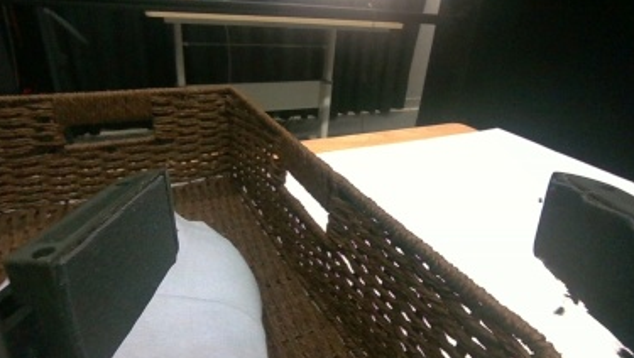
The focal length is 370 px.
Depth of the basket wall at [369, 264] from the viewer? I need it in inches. 8.7in
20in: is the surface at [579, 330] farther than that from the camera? no
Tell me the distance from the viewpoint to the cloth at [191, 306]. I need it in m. 0.193m
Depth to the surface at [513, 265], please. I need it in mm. 361mm
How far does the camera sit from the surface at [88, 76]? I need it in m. 1.841m
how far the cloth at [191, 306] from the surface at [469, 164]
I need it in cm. 49.4cm
